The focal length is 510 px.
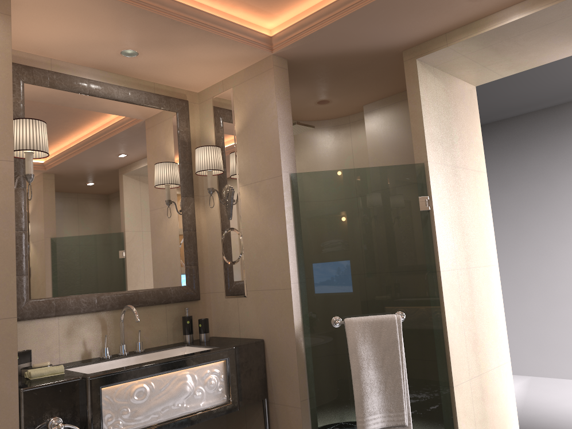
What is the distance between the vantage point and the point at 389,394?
2.72 meters

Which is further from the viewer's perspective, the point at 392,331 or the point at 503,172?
the point at 503,172

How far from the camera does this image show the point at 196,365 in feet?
8.39

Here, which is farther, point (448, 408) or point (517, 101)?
point (448, 408)

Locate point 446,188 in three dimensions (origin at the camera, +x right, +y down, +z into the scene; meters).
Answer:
(0.96, -0.15, 3.05)

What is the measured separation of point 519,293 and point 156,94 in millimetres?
4101

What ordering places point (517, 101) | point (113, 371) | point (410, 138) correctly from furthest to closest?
point (517, 101)
point (410, 138)
point (113, 371)

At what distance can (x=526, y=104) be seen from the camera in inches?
193

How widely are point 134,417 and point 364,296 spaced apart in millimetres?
4186

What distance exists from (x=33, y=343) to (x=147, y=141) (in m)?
1.31

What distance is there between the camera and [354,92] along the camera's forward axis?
374cm

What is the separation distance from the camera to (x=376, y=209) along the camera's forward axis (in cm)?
641

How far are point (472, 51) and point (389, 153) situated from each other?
3.51 ft

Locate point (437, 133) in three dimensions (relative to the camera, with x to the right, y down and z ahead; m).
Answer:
(0.91, -0.49, 3.07)

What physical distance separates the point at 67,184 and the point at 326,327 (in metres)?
3.92

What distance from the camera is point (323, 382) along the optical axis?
575 cm

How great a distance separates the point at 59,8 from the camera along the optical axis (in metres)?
2.30

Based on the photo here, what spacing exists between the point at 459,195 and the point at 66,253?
232cm

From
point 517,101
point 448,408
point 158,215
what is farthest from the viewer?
point 448,408

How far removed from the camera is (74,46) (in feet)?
8.78

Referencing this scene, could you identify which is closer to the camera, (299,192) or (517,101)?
(517,101)

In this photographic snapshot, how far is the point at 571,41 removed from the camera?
2.94m

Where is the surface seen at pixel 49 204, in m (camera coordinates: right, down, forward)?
(-1.24, -0.05, 2.66)
